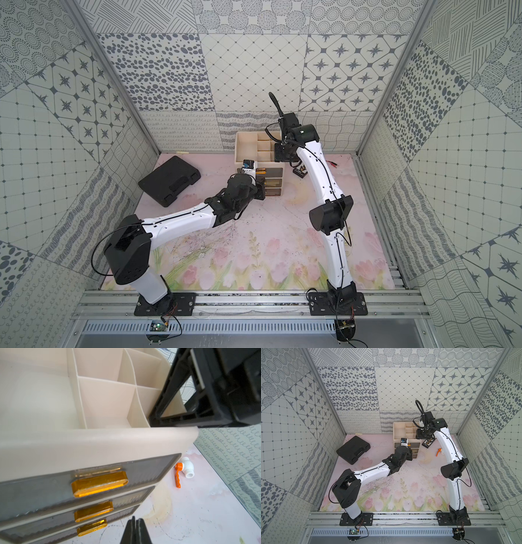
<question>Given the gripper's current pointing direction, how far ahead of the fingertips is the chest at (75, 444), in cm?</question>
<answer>Estimated 1.0 cm.</answer>
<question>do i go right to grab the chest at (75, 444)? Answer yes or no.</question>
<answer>No</answer>
